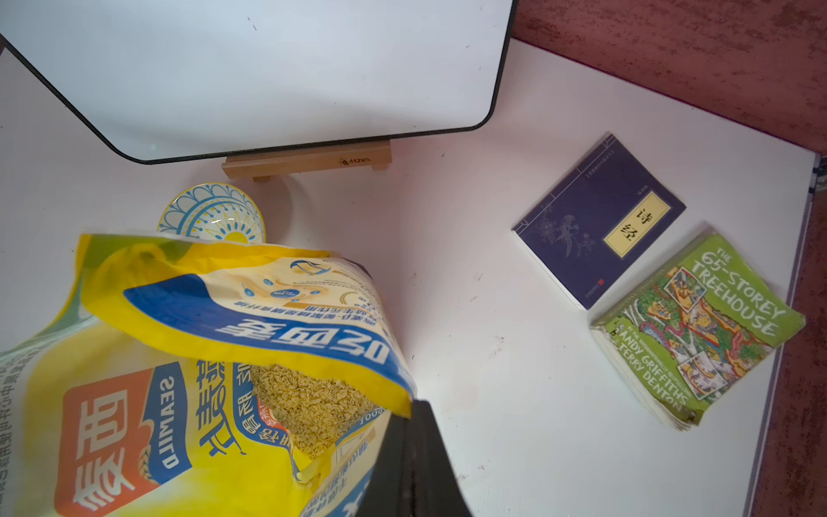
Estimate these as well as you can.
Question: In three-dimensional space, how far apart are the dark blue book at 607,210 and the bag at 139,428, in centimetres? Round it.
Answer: Roughly 48cm.

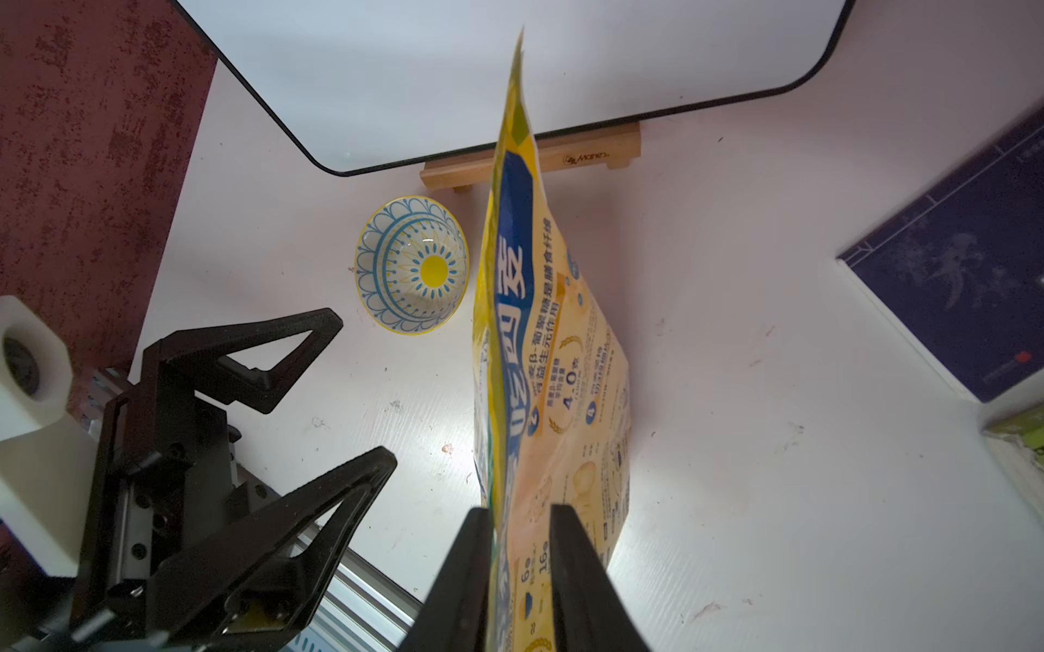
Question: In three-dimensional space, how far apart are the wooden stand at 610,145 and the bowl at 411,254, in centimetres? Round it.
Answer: Roughly 22cm.

